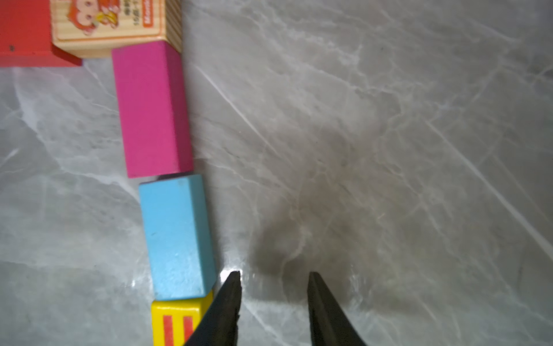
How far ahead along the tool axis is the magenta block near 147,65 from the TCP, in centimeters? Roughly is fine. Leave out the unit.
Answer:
4
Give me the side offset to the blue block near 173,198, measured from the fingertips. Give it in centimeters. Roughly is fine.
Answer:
left: 5
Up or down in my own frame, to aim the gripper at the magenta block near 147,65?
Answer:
up
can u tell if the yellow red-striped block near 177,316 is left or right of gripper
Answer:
left
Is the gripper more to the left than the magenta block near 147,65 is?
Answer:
No
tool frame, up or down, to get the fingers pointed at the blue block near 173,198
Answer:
up
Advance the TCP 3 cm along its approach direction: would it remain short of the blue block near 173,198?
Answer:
No
